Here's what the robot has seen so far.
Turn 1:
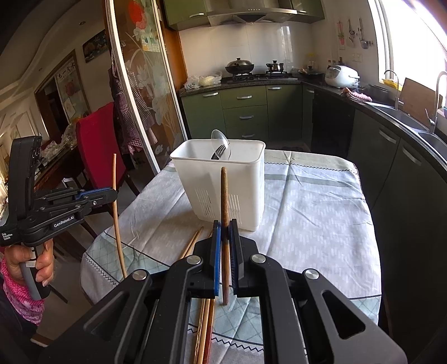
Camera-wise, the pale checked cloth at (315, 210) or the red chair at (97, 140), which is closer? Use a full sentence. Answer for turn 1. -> Of the two, the pale checked cloth at (315, 210) and the red chair at (97, 140), the one nearest the camera is the pale checked cloth.
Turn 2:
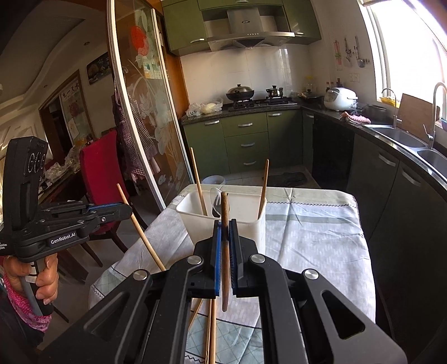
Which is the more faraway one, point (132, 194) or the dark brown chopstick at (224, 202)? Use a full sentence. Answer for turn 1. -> Of point (132, 194) and the dark brown chopstick at (224, 202), the one with the larger depth is point (132, 194).
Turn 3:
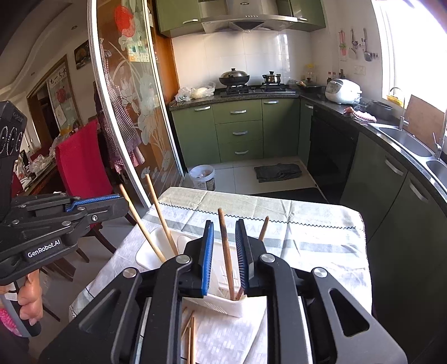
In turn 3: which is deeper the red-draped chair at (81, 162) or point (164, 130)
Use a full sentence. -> Between the red-draped chair at (81, 162) and point (164, 130), the greater distance from the camera belongs to point (164, 130).
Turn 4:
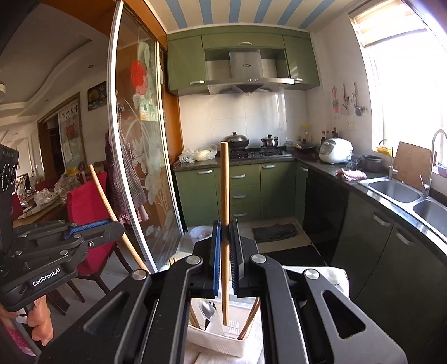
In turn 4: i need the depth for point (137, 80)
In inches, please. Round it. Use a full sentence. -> Point (137, 80) appears at a camera distance of 37 inches.
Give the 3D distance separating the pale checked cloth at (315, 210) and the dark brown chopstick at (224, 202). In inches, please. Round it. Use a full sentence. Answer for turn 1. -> The Euclidean distance from the pale checked cloth at (315, 210) to the dark brown chopstick at (224, 202) measures 11 inches.
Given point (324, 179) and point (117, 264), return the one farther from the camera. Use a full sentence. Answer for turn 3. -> Of point (324, 179) and point (117, 264), the one farther from the camera is point (324, 179).
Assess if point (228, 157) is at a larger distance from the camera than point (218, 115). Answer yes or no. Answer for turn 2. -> yes
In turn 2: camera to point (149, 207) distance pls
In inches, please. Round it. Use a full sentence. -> Seen from the camera, point (149, 207) lies at a depth of 74 inches.
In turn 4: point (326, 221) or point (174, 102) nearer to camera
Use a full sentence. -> In the depth comparison of point (326, 221) and point (174, 102), the closer one is point (326, 221).
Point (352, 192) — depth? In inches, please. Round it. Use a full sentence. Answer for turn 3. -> Point (352, 192) has a depth from the camera of 34 inches.
